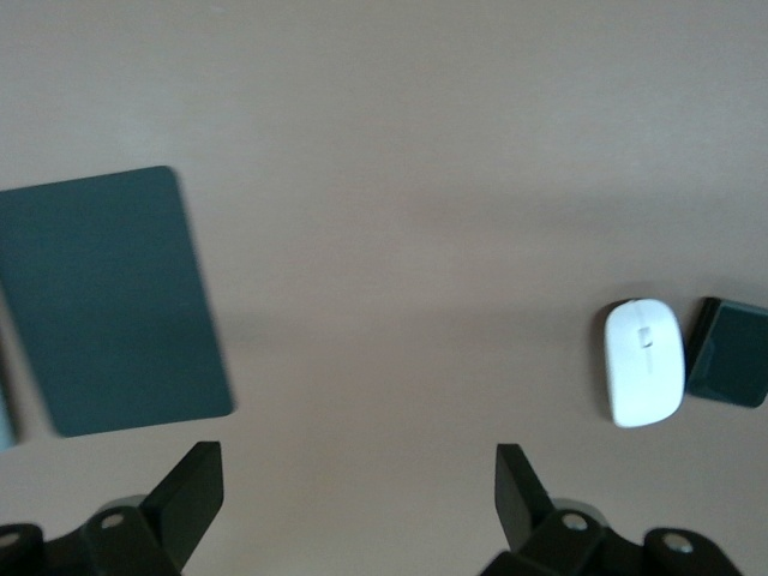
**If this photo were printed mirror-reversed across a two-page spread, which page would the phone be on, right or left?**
left

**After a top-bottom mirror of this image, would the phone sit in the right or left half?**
right

